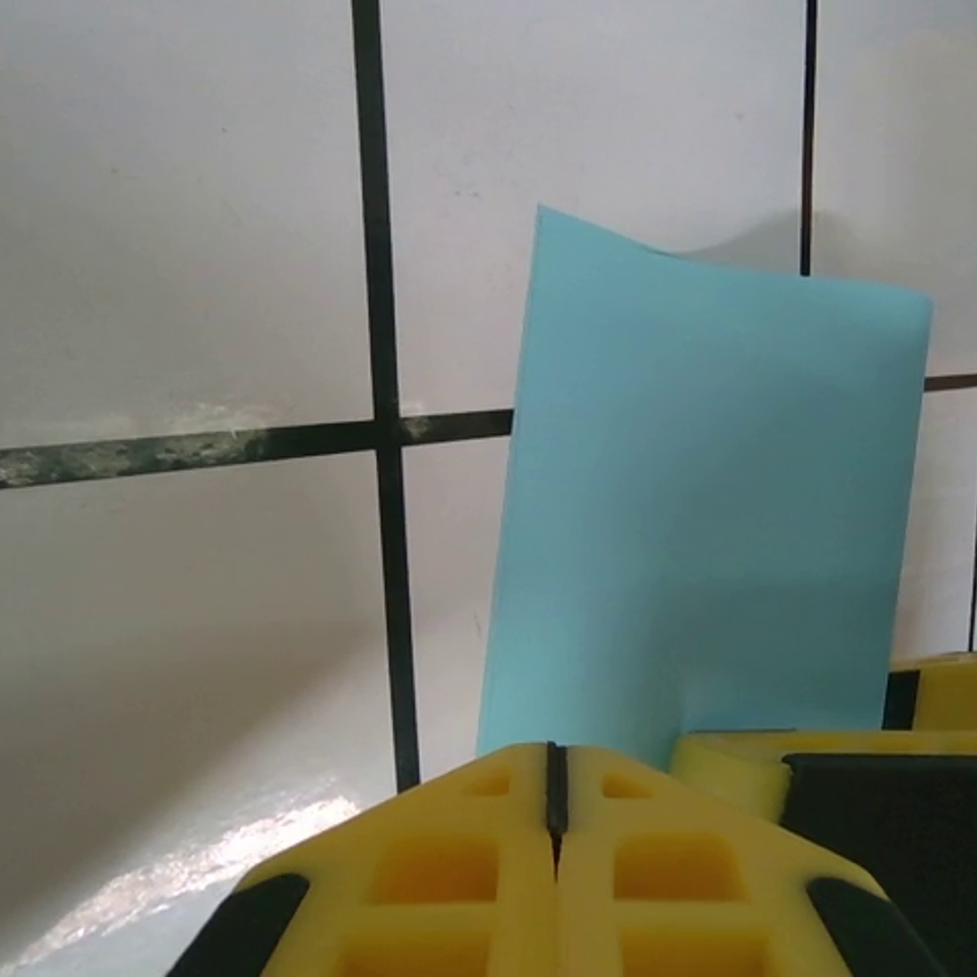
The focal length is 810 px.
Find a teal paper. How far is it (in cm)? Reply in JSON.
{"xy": [715, 448], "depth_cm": 15.2}
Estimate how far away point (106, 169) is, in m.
0.08
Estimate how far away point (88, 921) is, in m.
0.09
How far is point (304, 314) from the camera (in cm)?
9.8
